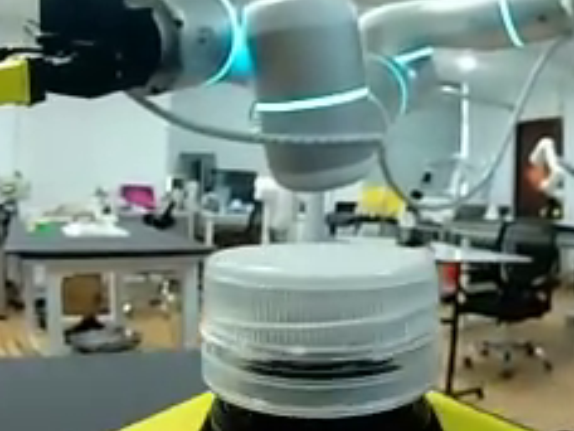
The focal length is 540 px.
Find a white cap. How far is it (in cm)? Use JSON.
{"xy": [318, 328], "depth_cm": 8.5}
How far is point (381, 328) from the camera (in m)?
0.09
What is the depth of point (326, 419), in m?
0.08
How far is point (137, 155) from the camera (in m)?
3.28
